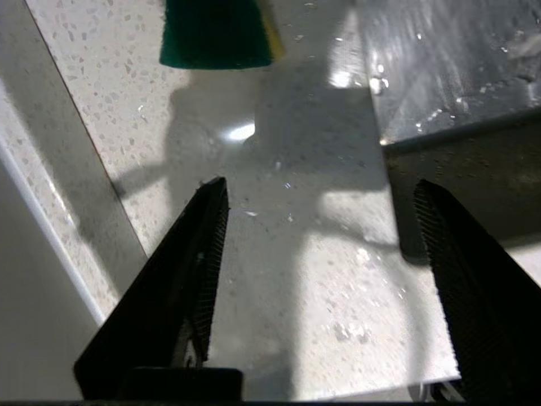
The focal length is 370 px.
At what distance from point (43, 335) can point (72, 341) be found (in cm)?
2.0

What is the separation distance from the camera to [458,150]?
1.162 feet

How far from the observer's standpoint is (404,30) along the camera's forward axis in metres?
0.39

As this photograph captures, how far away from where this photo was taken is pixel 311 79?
215 mm

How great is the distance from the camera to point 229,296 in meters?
0.27

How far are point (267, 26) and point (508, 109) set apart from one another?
0.32 meters

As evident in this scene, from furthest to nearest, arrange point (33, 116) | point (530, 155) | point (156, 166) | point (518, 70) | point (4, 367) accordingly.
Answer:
point (518, 70)
point (530, 155)
point (156, 166)
point (33, 116)
point (4, 367)

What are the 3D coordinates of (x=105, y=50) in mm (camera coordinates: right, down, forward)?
(-96, -88, 218)

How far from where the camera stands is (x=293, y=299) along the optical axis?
0.869 feet

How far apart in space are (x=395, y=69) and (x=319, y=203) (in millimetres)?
243

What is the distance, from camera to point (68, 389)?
0.19 metres

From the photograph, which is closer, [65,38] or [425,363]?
[65,38]

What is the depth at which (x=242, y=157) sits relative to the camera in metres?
0.24

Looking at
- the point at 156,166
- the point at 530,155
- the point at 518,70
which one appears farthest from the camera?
the point at 518,70

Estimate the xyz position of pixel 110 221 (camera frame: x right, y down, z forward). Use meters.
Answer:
(-0.098, 0.012, 0.232)

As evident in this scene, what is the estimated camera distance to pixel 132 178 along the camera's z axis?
250mm

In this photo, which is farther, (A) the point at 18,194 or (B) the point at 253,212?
(B) the point at 253,212

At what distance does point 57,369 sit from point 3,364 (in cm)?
3.0

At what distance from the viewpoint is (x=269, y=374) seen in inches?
11.23

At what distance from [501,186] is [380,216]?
0.12 metres

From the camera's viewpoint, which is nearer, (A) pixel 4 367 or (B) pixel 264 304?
(A) pixel 4 367

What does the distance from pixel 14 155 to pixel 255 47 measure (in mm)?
133

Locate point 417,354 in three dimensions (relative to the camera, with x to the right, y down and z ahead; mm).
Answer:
(112, 115, 269)
